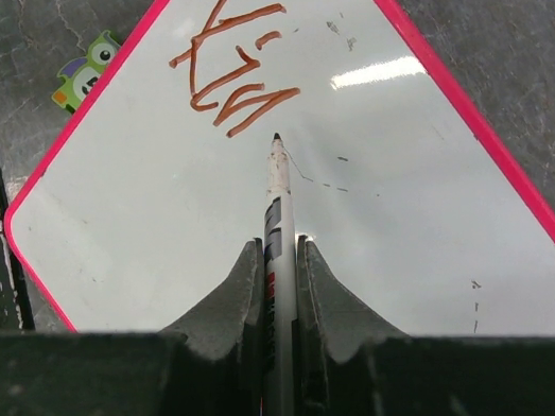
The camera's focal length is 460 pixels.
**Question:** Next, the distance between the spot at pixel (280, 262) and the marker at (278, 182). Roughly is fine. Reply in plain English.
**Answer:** Measured in 3D, the distance from the spot at pixel (280, 262) to the marker at (278, 182) is 5 centimeters.

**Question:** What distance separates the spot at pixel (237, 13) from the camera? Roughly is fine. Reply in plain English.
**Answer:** In this image, the depth of the spot at pixel (237, 13) is roughly 20 centimeters.

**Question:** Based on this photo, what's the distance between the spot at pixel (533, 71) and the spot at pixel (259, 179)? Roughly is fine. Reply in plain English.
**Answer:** The spot at pixel (259, 179) lies at a distance from the spot at pixel (533, 71) of about 32 centimeters.

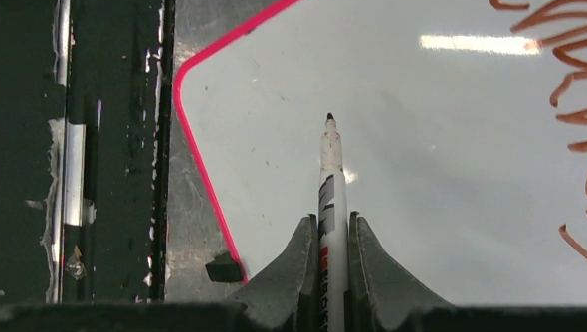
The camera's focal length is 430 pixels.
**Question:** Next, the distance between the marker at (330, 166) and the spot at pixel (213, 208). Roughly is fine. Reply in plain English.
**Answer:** Measured in 3D, the distance from the marker at (330, 166) to the spot at pixel (213, 208) is 16 centimeters.

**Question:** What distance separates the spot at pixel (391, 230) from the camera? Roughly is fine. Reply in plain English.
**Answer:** In this image, the depth of the spot at pixel (391, 230) is roughly 22 centimeters.

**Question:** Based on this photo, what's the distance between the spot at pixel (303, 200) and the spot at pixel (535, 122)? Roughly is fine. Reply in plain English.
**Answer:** The spot at pixel (535, 122) lies at a distance from the spot at pixel (303, 200) of about 13 centimeters.

